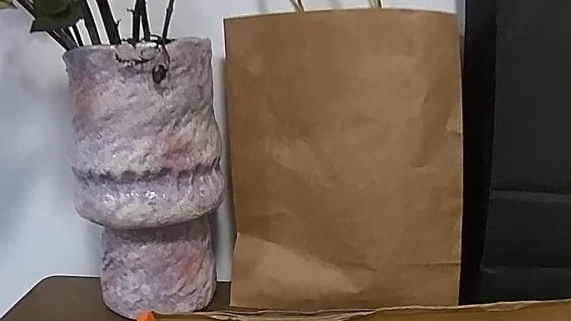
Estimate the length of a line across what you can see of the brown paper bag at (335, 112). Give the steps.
Actual size ≈ 19.9 cm
Endpoints: (228, 115), (460, 109)
Size in the image = sqrt((460 - 228)^2 + (115 - 109)^2) = 232 px
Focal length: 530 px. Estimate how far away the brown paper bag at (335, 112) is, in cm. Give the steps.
Distance = focal length * actual size / size in the image = 530 * 19.9 / 232 = 45.5 cm
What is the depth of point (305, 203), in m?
0.450
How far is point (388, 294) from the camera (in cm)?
44.0
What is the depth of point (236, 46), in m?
0.441
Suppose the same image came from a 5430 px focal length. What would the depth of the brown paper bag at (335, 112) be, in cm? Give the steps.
Distance = focal length * actual size / size in the image = 5430 * 19.9 / 232 = 465.8 cm
